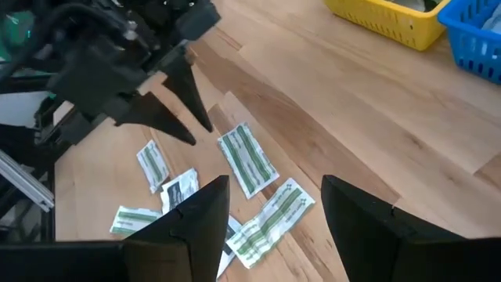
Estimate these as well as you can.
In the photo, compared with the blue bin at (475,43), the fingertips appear lower.
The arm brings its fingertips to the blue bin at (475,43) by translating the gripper 5 inches to the right, 2 inches up and 3 inches forward.
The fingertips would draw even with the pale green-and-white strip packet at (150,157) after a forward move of 9 inches.
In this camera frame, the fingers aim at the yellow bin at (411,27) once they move up.
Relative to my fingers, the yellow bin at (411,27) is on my right.
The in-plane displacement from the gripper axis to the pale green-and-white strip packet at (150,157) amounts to 6 inches to the left and 4 inches down.
